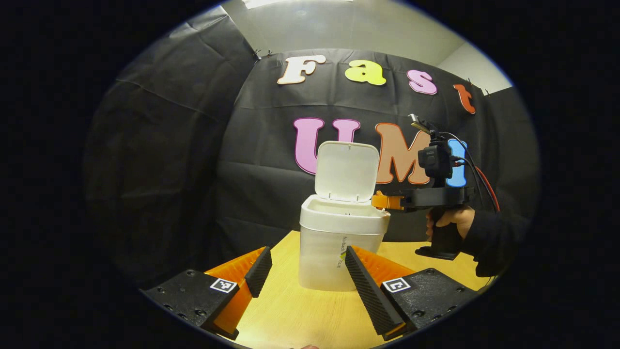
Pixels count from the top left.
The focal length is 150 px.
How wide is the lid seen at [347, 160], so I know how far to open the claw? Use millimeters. 191
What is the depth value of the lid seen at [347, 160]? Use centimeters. 45.0
